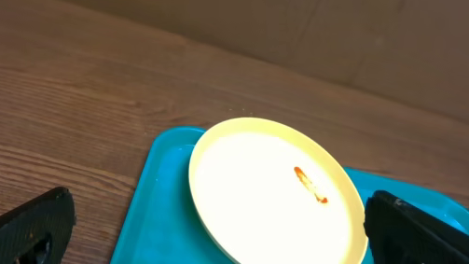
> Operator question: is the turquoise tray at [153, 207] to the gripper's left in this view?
yes
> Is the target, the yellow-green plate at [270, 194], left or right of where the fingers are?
Relative to my fingers, the yellow-green plate at [270, 194] is on my right.
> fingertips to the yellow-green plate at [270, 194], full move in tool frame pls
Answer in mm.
Using the gripper's own axes, the move from the fingertips to the yellow-green plate at [270, 194] is 53 millimetres right, 156 millimetres down and 166 millimetres forward.
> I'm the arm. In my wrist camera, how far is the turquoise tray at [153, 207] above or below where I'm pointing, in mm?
On the wrist cam picture, the turquoise tray at [153, 207] is away from where the fingers aim, vertically, by 136 millimetres down.
